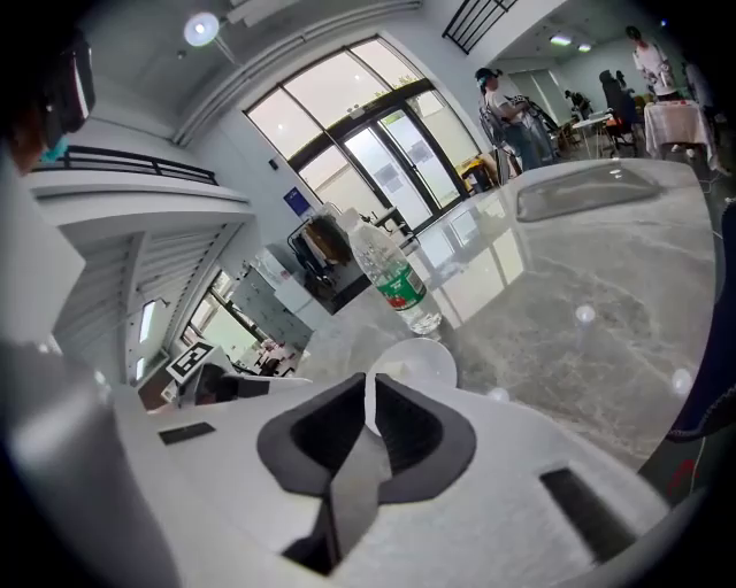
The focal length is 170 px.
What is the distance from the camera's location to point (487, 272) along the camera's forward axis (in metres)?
0.298

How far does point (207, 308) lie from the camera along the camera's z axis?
3139 millimetres

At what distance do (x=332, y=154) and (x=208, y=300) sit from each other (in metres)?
4.095

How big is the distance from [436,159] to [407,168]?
27.08 inches

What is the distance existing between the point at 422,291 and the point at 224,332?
4.721m

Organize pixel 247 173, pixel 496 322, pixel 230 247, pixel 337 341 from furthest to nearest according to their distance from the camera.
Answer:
pixel 230 247, pixel 247 173, pixel 337 341, pixel 496 322

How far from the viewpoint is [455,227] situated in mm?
558

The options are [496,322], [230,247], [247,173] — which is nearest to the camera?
[496,322]

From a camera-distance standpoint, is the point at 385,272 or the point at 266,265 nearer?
the point at 385,272

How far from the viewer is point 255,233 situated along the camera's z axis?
294.8cm

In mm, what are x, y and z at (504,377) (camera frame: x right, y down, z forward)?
(151, 98, 155)

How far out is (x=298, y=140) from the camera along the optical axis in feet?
8.507

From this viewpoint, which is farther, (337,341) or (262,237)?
(262,237)

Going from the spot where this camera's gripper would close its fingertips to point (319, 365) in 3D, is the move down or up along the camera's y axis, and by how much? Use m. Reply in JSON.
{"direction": "down", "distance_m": 0.161}

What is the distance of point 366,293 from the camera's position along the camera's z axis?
65.0 cm

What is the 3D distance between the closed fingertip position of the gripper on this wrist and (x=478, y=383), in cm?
16.1

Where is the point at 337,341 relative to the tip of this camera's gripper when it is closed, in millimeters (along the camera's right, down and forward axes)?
(-90, 101, 396)

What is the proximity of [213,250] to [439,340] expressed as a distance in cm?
418.6

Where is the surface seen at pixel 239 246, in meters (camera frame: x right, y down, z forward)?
(-2.607, -0.883, 2.959)

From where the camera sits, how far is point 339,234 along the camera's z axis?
2.861 m

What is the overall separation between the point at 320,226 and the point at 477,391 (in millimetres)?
3054

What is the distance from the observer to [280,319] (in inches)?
117.55

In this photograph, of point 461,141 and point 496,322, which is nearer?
point 496,322

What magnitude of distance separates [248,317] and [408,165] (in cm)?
432.0

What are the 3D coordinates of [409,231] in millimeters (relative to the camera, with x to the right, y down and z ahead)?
(789, -1169, 3303)

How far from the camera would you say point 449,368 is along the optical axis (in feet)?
0.693

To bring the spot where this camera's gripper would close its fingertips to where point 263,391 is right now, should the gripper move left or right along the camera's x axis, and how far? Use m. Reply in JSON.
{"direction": "left", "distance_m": 0.099}
